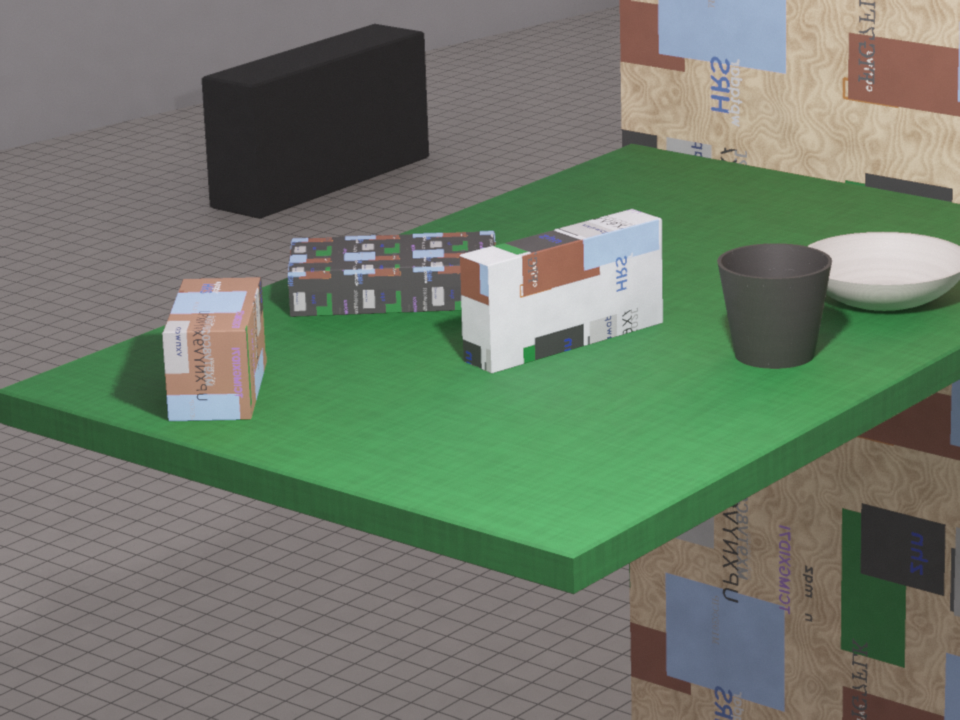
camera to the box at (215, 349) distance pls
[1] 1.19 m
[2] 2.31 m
2
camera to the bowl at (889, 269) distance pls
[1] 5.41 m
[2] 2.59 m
2
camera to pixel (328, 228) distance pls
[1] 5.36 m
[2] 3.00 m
1
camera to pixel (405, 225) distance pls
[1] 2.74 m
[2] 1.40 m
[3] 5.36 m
3
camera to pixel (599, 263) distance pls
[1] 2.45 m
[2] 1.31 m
1
